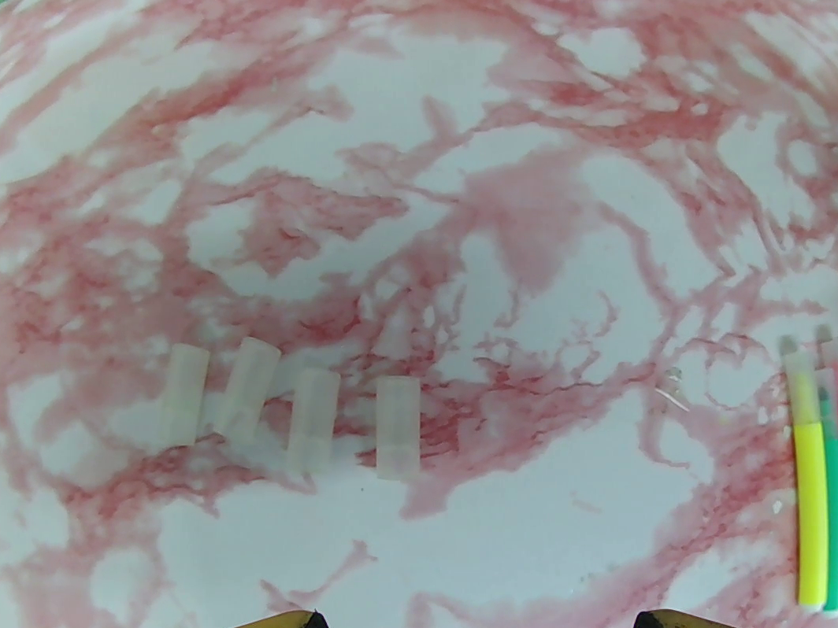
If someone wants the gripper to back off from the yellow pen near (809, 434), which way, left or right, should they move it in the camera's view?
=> left
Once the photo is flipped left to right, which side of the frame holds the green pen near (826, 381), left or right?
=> left
